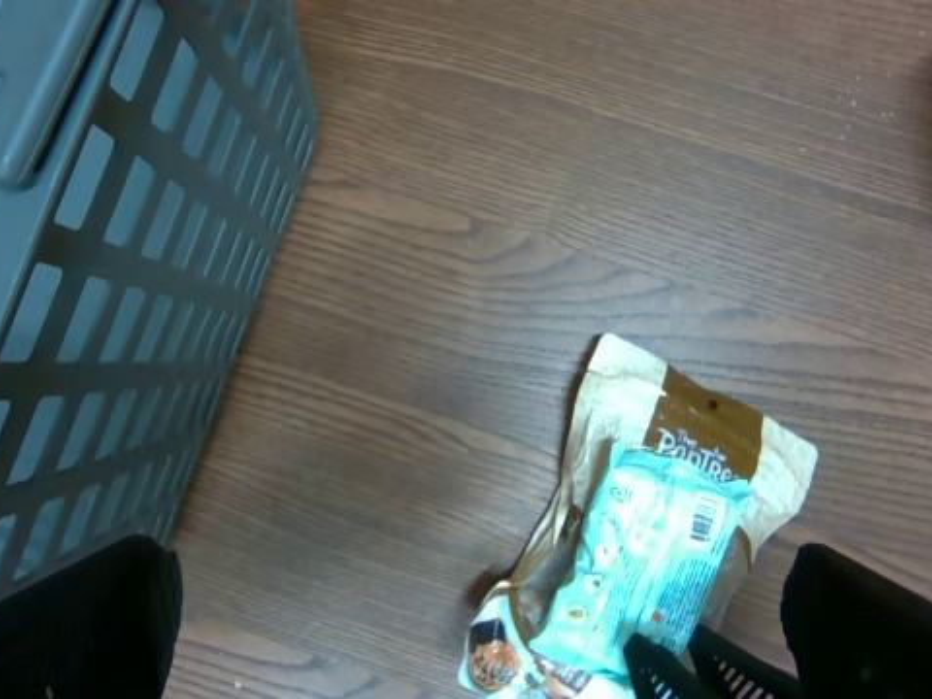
Operator: How far ahead, along the approach direction, is the small pale green packet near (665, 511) from the gripper fingers?
Robot: 19.2 cm
Operator: For alignment with the small pale green packet, what lateral step should the arm take?
Robot: right 10.3 cm
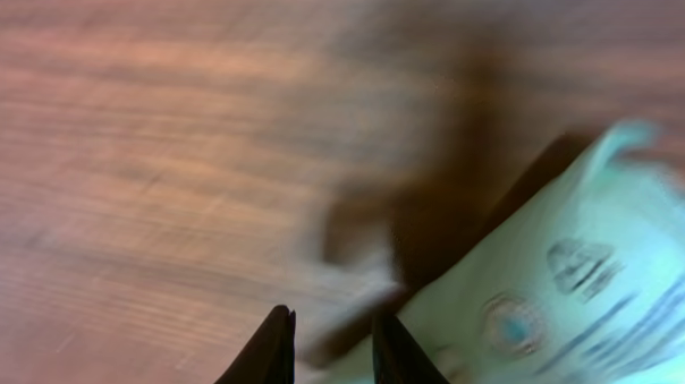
Operator: For alignment with the bag near (567, 308), what lateral step should the arm take?
Robot: right 5.4 cm
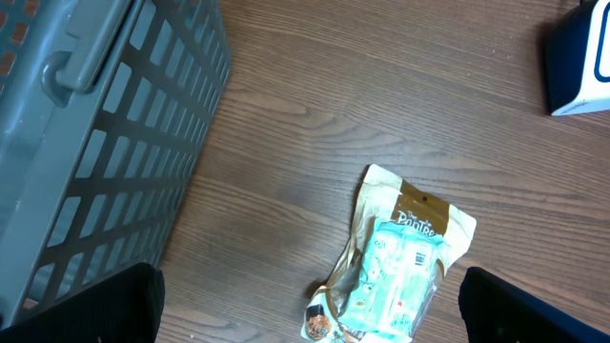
Operator: For alignment with the white barcode scanner, what lateral step should the arm take?
Robot: right 30.2 cm
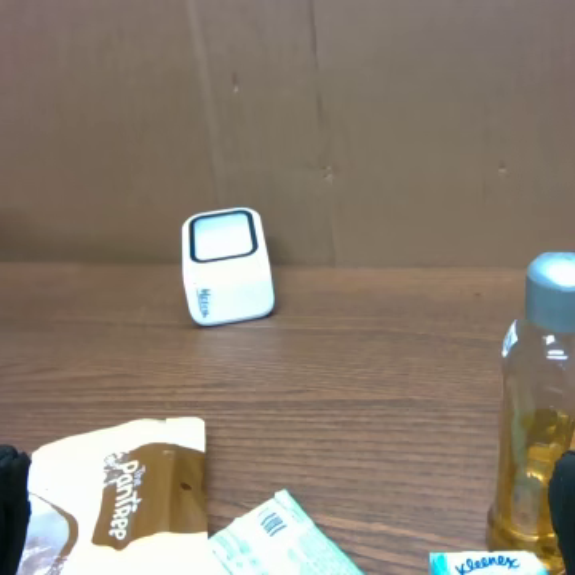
Operator: For alignment with the barcode, what lateral step should the arm take?
Robot: left 1.7 cm
